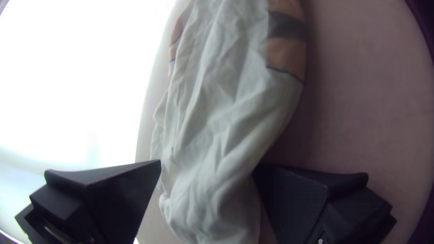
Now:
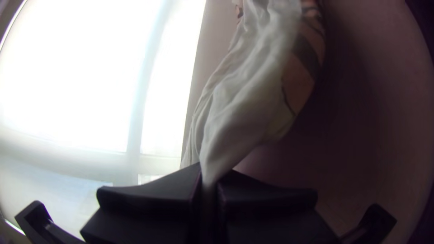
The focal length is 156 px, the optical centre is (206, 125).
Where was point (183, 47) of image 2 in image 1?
[144, 40]
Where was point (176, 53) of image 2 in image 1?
[136, 47]
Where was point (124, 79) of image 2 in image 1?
[80, 74]
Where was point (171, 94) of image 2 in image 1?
[126, 91]
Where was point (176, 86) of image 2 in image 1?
[131, 82]
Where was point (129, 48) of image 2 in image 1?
[88, 40]
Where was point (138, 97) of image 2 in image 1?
[92, 94]
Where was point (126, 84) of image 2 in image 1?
[81, 79]
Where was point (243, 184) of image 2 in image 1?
on the gripper
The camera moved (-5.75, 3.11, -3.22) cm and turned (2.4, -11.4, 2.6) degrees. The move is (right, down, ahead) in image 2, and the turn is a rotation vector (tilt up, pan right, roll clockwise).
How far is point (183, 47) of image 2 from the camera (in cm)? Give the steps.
Same point in image 1: (144, 40)
Lens distortion: too large to triangulate
Estimated depth ≈ 62.7 cm
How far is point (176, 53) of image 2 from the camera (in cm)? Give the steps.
Same point in image 1: (136, 47)
Lens distortion: too large to triangulate
Estimated depth ≈ 61.6 cm
